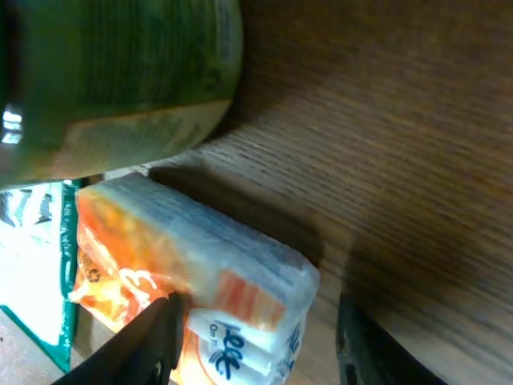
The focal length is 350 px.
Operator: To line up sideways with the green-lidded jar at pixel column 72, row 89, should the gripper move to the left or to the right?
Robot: Left.
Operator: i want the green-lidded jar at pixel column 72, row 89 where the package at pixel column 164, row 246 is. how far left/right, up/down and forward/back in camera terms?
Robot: Right 4 mm, then down 31 mm, then forward 41 mm.
